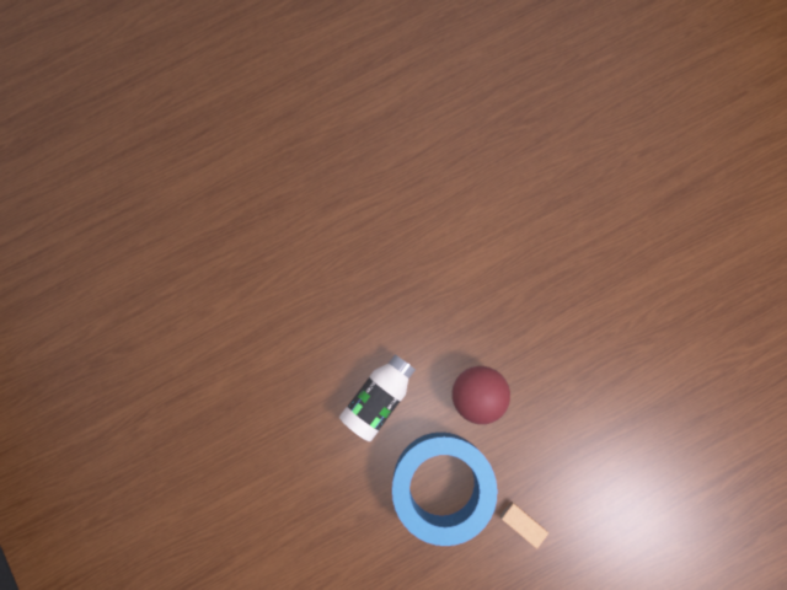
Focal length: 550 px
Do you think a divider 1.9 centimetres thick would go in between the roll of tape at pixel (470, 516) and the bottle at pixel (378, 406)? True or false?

true

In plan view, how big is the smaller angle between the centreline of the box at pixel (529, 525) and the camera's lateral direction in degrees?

39 degrees

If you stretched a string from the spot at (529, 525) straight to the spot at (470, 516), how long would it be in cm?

8.1 centimetres

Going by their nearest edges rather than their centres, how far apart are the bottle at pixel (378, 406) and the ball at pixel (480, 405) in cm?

4.6 centimetres

